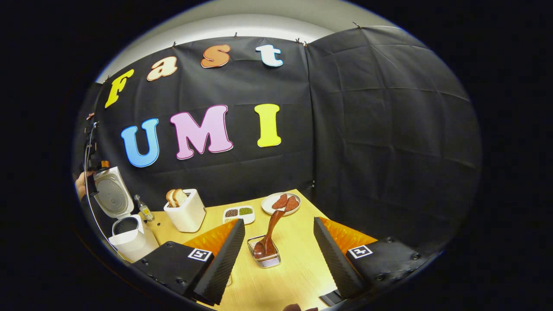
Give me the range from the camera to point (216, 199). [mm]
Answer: 814
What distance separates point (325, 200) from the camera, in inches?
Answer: 39.7
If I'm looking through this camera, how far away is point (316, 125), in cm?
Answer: 96.1
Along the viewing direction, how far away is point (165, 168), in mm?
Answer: 655
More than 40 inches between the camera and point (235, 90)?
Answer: nope
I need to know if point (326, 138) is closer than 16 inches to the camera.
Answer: nope
